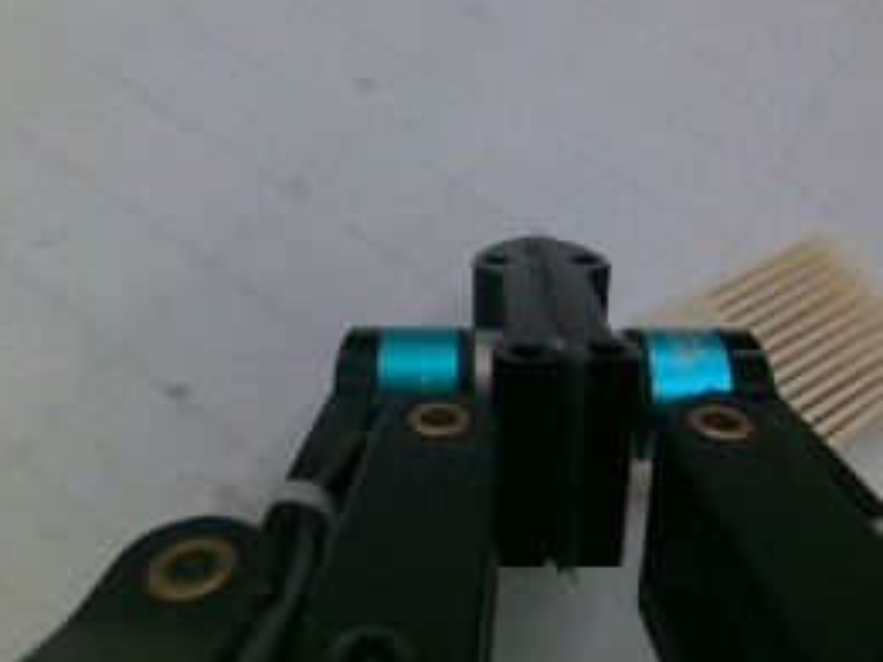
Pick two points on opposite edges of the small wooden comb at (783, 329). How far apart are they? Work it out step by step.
Actual span ≈ 2.9 cm
Opposite edges: (734, 276), (865, 418)
Apparent span = √((865 - 734)² + (418 - 276)²) = 193 px
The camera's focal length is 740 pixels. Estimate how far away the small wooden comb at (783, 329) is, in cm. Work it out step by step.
Distance from the camera = focal length × actual span / apparent span = 740 × 2.9 / 193 = 11.1 cm
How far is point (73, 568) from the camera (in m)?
0.099
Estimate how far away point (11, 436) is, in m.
0.107
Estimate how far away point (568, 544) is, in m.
0.075
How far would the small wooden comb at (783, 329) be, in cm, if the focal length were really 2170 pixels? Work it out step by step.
Distance from the camera = focal length × actual span / apparent span = 2170 × 2.9 / 193 = 32.6 cm
